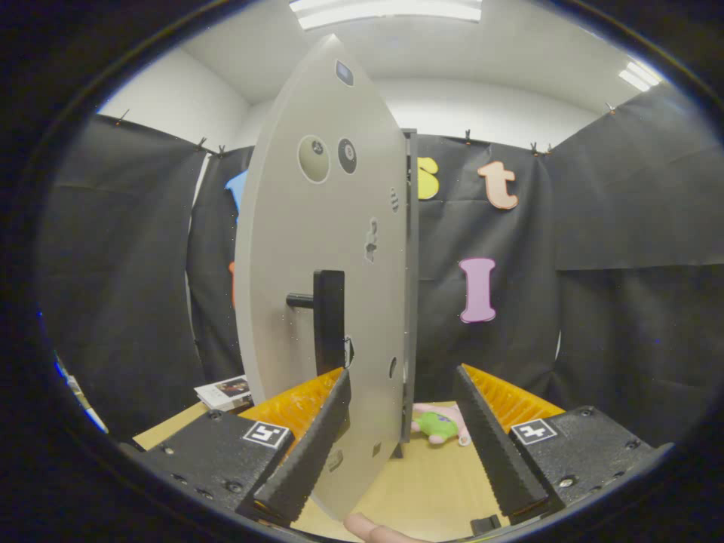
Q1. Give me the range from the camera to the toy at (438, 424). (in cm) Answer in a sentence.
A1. In camera coordinates, the toy at (438, 424) has a depth of 59 centimeters.

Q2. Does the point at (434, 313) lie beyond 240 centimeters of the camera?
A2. no

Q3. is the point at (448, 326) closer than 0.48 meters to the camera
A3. no

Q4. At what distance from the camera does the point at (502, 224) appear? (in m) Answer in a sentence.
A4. Looking through the camera, the point at (502, 224) is about 1.03 meters away.

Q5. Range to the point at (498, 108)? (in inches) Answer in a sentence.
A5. Looking through the camera, the point at (498, 108) is about 46 inches away.

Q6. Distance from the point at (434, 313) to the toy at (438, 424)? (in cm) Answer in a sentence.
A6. The vector from the toy at (438, 424) to the point at (434, 313) has a length of 58 centimeters.

